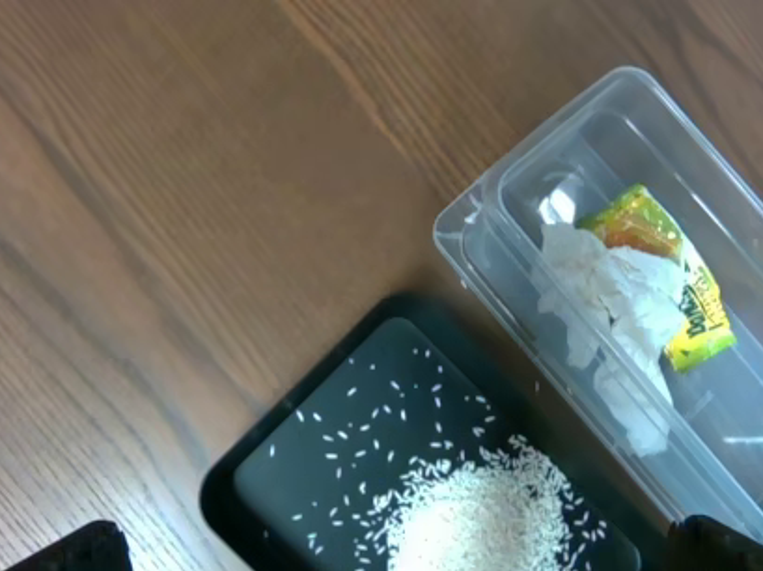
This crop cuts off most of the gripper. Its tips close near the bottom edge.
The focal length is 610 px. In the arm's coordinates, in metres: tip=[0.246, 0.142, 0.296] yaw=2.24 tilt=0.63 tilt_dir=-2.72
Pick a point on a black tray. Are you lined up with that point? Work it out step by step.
Black tray: pixel (409, 344)
Spot straight below the gripper: (306, 457)
Error right in the image ≈ 0.067 m
Error up in the image ≈ 0.076 m
Image right, in the arm's axes = (cos(yaw), sin(yaw)) = (cos(2.24), sin(2.24)) = (-0.620, 0.784)
Image up, in the arm's axes = (-sin(yaw), cos(yaw)) = (-0.784, -0.620)
Move = error right * image right + error up * image up = 0.067 * (-0.620, 0.784) + 0.076 * (-0.784, -0.620) = (-0.101, 0.005) m
New position = tip + move = (0.246, 0.142) + (-0.101, 0.005) = (0.145, 0.147) m
Length of the move = sqrt((-0.101)^2 + 0.005^2) = 0.101 m
Lined up (within 0.02 m)? 0.101 >= 0.02, so no
